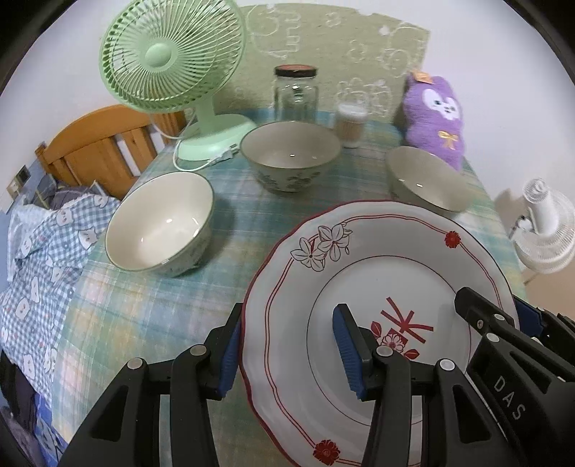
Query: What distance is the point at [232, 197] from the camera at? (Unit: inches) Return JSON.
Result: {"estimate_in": 11.3}
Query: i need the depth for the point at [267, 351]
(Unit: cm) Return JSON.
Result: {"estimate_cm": 9.4}
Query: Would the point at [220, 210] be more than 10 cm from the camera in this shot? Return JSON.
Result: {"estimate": true}
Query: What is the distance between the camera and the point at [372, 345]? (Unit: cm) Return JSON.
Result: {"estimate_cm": 7.9}
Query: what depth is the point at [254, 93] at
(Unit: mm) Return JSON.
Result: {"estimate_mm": 403}
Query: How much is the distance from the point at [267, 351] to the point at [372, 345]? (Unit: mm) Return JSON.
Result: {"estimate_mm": 47}
